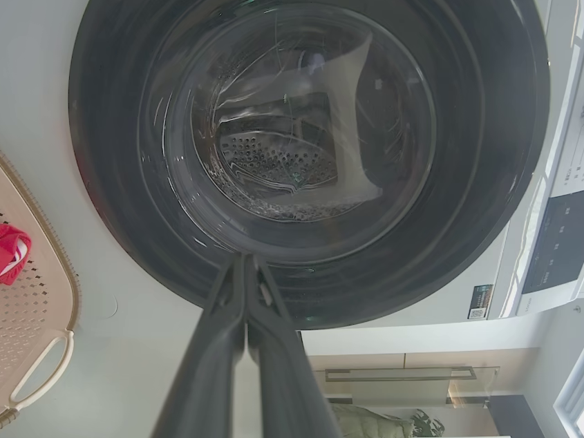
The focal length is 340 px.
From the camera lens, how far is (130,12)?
0.865 feet

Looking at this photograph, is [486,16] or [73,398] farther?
[73,398]

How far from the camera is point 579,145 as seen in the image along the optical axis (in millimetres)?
348

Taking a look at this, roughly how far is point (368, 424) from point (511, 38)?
2.03 meters

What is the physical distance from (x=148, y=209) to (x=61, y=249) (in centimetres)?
12.9

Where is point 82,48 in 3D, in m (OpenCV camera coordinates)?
(-0.177, -0.147, 0.264)

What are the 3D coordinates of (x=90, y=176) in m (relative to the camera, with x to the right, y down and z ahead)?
(-0.203, -0.043, 0.314)

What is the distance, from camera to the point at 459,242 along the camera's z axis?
35.5cm

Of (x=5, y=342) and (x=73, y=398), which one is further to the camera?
(x=73, y=398)

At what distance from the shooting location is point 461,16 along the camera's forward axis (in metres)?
0.28

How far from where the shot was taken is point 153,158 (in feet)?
1.16

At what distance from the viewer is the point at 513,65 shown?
0.908 ft

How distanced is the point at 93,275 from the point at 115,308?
0.07m

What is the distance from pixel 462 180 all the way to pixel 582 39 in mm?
140

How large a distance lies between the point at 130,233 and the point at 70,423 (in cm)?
45.8

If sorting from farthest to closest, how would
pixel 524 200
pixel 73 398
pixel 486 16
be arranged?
pixel 73 398 → pixel 524 200 → pixel 486 16

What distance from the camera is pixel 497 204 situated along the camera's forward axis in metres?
0.33

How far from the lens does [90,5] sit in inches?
9.89

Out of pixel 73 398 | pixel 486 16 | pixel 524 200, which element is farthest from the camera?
pixel 73 398

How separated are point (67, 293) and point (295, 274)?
0.946ft

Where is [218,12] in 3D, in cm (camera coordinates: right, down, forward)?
(-6.6, -18.6, 29.9)

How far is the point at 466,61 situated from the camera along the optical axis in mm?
288
